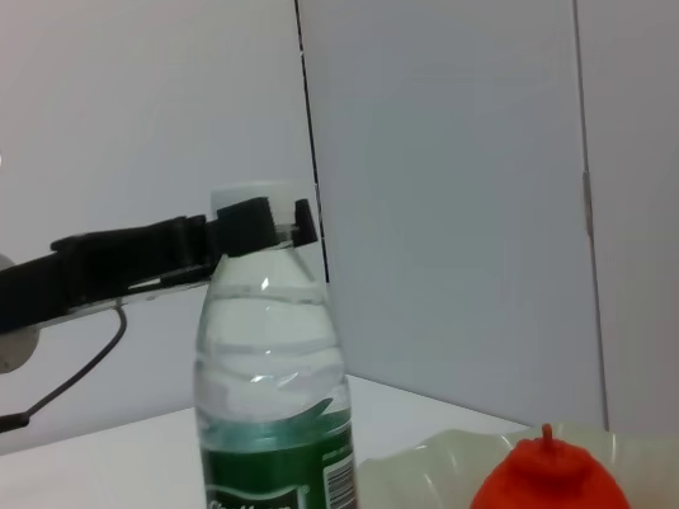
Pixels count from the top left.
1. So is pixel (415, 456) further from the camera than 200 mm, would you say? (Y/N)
Y
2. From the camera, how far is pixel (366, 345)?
87.5 cm
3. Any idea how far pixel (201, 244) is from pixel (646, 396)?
37.7 cm
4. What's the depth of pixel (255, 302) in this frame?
30.4 cm
